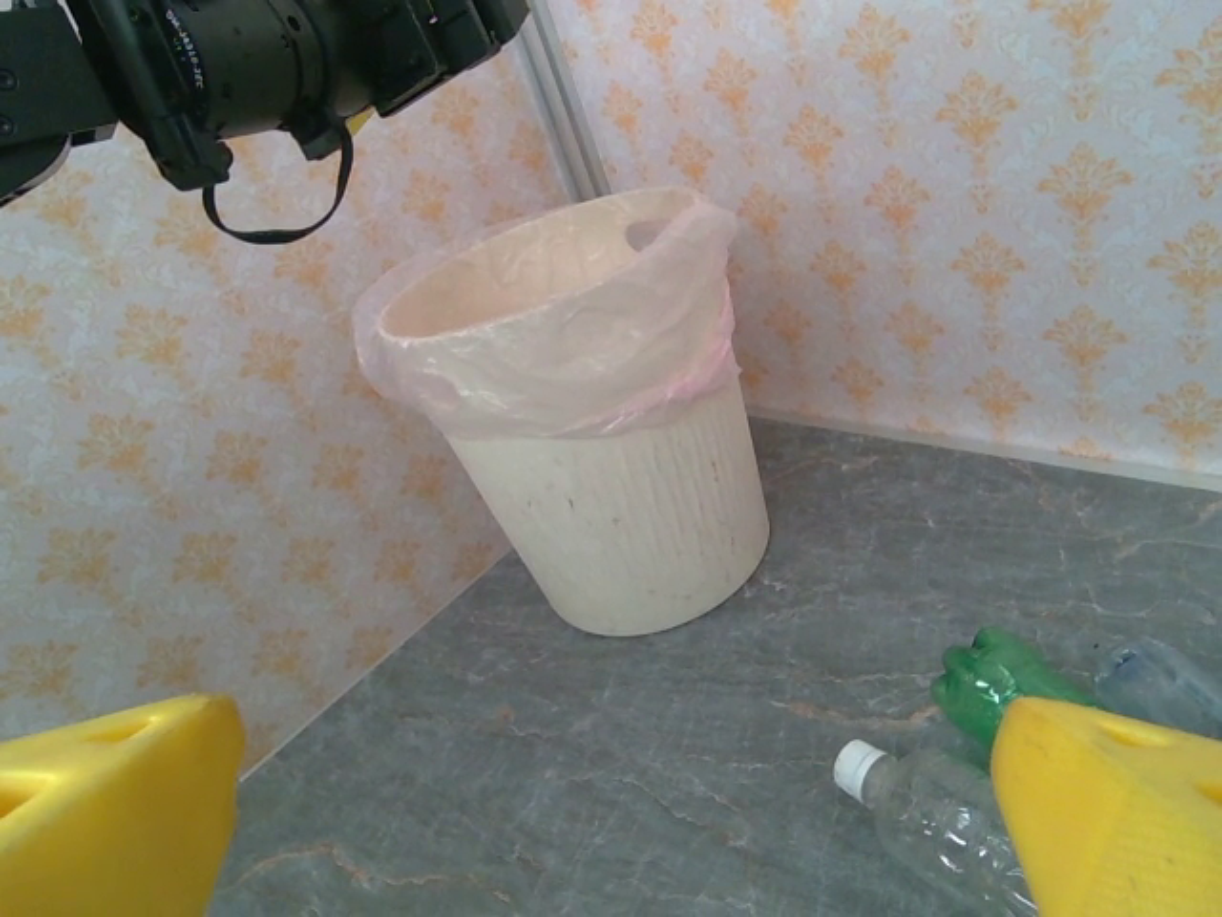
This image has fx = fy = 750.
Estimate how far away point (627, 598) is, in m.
0.596
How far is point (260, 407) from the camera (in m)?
0.672
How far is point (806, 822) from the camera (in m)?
0.444
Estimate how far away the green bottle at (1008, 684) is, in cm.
42.3
